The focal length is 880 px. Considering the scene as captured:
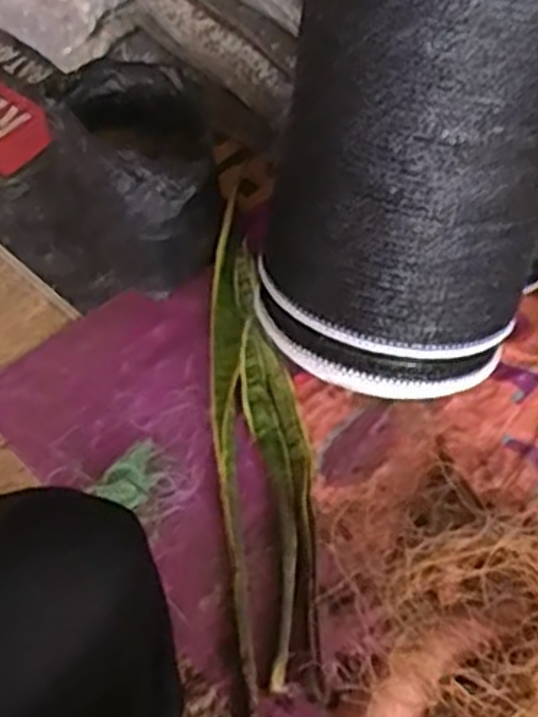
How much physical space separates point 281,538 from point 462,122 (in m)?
0.404

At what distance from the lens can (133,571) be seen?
0.423 metres

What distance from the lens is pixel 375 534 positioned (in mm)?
862

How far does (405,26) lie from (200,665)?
21.66 inches

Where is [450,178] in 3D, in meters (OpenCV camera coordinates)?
(0.147, -0.149, 0.723)

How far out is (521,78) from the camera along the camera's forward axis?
682mm

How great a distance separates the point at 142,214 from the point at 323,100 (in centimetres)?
23.7

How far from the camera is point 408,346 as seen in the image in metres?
0.814

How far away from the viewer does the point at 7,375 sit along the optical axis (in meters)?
0.917

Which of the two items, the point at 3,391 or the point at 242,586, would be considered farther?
the point at 3,391

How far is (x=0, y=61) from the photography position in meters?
1.222

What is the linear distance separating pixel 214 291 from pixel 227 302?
0.024 m

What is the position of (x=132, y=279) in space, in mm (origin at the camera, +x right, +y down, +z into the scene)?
(-157, -91, 993)

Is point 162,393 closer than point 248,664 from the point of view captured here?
No

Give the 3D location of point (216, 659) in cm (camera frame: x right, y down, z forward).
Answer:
(-4.7, 25.3, 77.6)

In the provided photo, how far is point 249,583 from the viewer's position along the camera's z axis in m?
0.811

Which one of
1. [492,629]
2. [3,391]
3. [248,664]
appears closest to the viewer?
[492,629]

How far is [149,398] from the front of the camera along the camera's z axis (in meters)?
0.926

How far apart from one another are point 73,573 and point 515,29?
0.506 m

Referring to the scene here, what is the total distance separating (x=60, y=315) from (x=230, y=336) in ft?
0.645

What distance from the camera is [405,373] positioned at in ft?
2.752

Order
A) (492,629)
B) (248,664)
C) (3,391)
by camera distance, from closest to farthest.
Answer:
1. (492,629)
2. (248,664)
3. (3,391)
